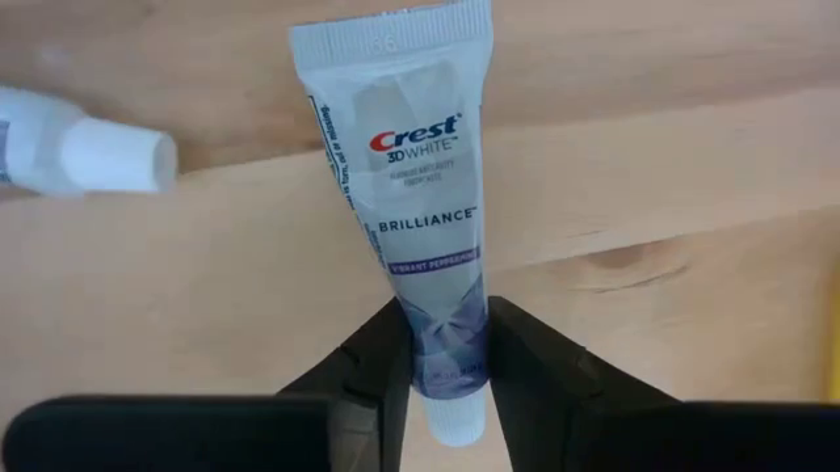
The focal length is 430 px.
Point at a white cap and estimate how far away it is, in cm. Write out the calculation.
Position in the image: (456, 418)
Opposite edges: (428, 425), (485, 414)
Span in the image = sqrt((485 - 428)^2 + (425 - 414)^2) = 58 px
Real span ≈ 1.5 cm
Depth = focal length * real span / span in the image = 430 * 1.5 / 58 = 11.1 cm
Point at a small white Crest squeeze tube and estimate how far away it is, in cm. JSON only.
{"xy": [400, 184], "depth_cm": 7.6}
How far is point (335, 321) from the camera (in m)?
0.14
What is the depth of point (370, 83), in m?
0.07
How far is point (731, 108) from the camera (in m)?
0.13
